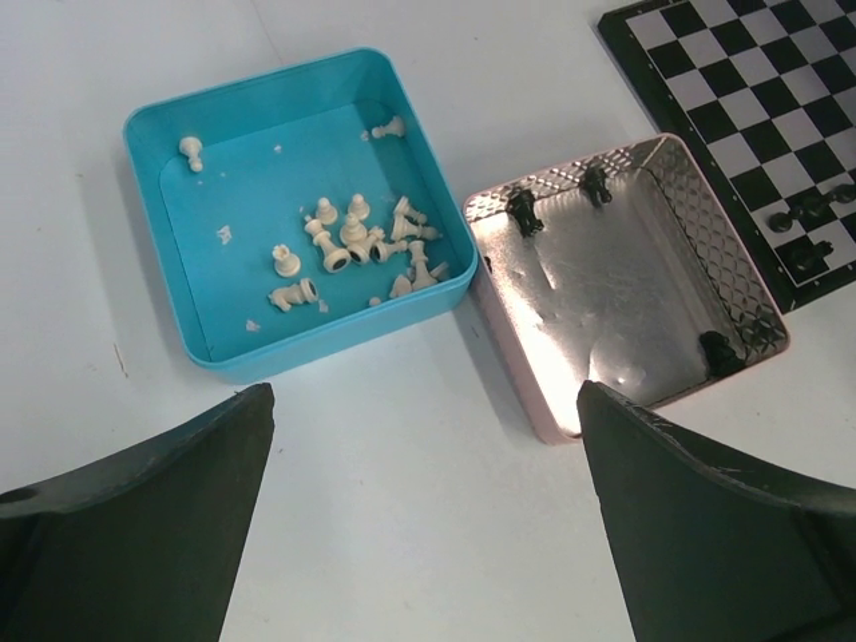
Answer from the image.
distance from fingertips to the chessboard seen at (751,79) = 43.9 cm.
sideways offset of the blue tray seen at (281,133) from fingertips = Left 11.2 cm.
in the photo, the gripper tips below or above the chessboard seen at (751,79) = Below.
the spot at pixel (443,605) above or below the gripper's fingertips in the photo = Below.
